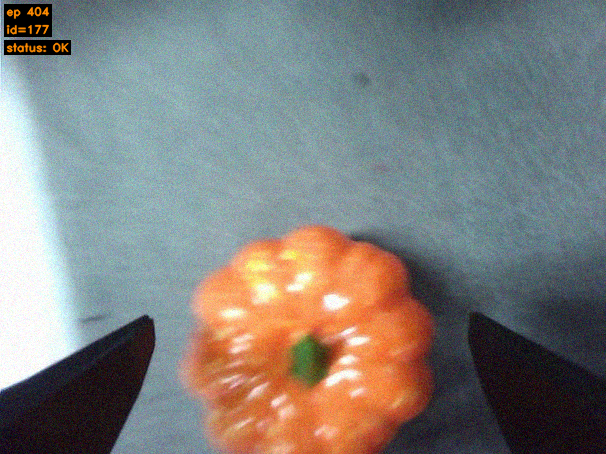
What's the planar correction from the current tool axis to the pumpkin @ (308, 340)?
2 millimeters left, 6 millimeters down
